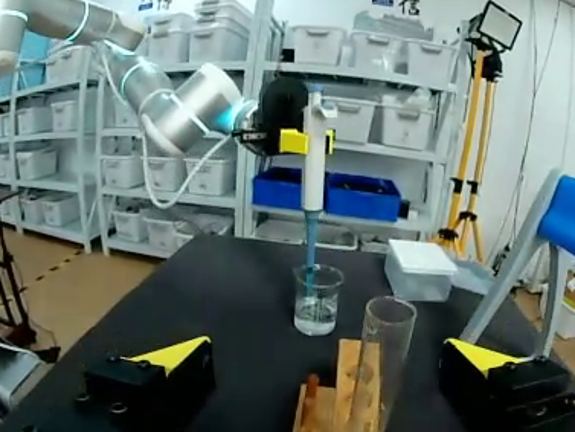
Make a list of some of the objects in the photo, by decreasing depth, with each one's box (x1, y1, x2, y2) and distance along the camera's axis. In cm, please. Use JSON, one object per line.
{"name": "white storage bin", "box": [41, 194, 79, 227], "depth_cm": 205.4}
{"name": "white storage bin", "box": [185, 147, 236, 195], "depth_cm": 188.4}
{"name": "white storage bin", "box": [148, 157, 186, 192], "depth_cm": 187.8}
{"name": "white storage bin", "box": [102, 156, 145, 188], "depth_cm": 184.3}
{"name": "blue plastic bin", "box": [253, 166, 302, 211], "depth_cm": 178.2}
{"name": "blue plastic bin", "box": [325, 172, 401, 223], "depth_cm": 177.2}
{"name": "white storage bin", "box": [381, 96, 435, 151], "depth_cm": 165.4}
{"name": "white storage bin", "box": [326, 98, 377, 143], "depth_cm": 163.5}
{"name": "white storage bin", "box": [351, 31, 403, 73], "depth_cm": 160.8}
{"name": "white plastic box", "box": [406, 40, 458, 85], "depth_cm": 158.6}
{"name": "white plastic box", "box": [291, 26, 346, 66], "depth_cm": 157.9}
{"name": "white storage bin", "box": [384, 240, 458, 302], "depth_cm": 51.8}
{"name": "glass beaker", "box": [293, 264, 343, 336], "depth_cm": 39.4}

